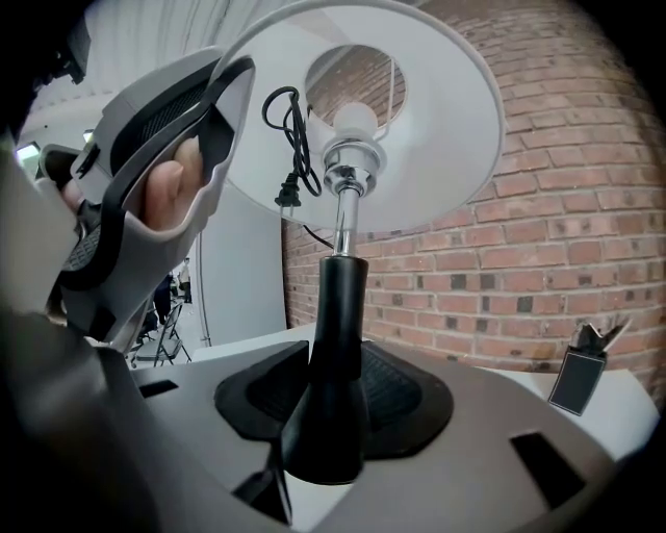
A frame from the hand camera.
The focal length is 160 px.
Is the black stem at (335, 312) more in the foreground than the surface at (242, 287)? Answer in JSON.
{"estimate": true}
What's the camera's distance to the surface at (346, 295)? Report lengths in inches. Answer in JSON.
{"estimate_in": 3.8}
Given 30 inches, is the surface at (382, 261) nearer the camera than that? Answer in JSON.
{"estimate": true}
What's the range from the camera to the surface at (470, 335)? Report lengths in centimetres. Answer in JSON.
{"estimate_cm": 32.8}
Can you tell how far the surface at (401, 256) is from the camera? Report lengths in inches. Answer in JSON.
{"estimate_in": 19.4}
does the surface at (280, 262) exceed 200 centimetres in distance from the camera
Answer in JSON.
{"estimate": false}
